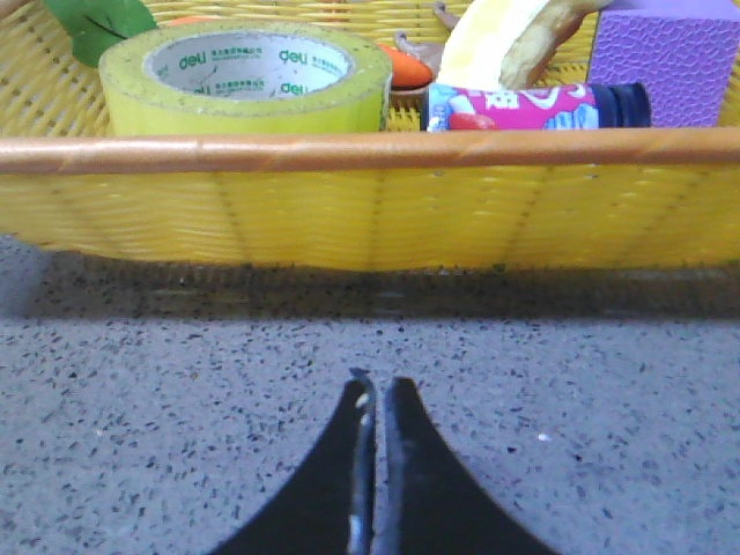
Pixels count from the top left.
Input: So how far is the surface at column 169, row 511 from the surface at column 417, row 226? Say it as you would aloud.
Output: Ten centimetres
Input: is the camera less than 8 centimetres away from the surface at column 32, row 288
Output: No
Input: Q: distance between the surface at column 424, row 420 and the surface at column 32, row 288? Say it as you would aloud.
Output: Seventeen centimetres
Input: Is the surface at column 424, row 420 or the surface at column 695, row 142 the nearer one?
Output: The surface at column 424, row 420
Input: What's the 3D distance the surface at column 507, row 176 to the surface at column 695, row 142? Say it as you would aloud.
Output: Five centimetres
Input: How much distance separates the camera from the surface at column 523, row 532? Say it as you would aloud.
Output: Seven centimetres
